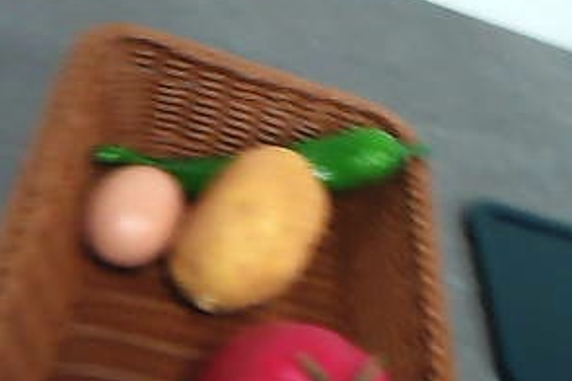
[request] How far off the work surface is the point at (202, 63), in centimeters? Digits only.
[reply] 6.1
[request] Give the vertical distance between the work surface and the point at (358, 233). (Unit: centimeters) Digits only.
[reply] 2.7
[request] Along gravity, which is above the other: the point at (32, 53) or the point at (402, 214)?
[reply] point at (402, 214)
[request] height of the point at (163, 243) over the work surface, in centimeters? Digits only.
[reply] 3.8
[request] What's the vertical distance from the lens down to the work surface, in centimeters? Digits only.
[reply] 32.6
